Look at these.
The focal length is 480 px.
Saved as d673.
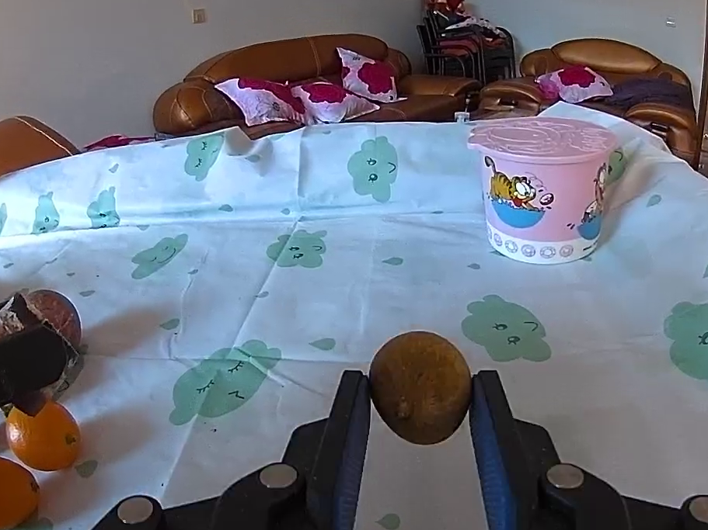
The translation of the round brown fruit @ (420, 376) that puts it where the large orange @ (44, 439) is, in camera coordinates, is 16.4 cm to the left, 5.1 cm down and 4.0 cm forward.
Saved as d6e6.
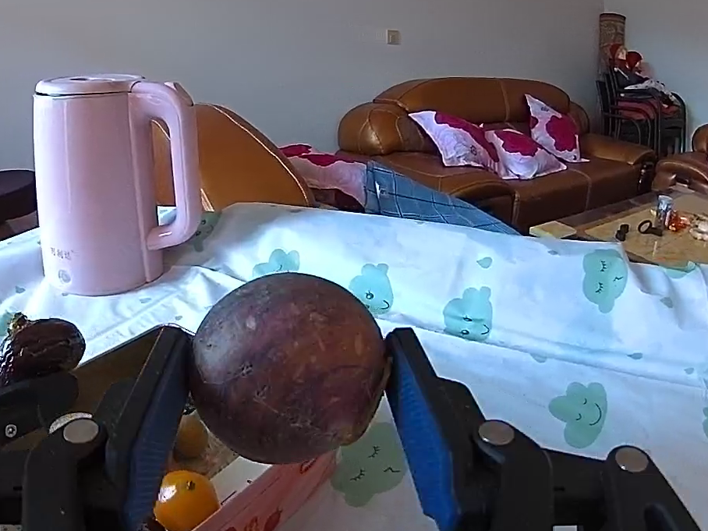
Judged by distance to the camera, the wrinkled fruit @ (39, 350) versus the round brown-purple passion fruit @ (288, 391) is farther.
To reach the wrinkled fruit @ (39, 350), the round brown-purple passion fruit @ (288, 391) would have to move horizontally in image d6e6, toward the left.
